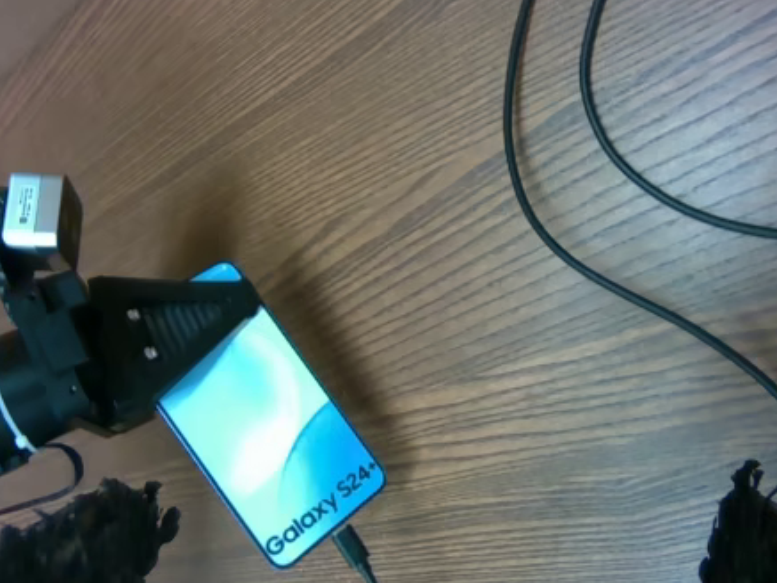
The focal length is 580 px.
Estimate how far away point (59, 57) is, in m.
0.479
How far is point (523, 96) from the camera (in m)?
0.307
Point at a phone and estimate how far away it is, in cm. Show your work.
Position in the image: (276, 448)
Endpoints: (211, 482), (330, 396)
Size in pixels = sqrt((330 - 211)^2 + (482 - 396)^2) = 147 px
Real size: about 7.8 cm
Distance from the camera = focal length * real size / size in pixels = 580 * 7.8 / 147 = 30.8 cm
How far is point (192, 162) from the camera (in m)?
0.420
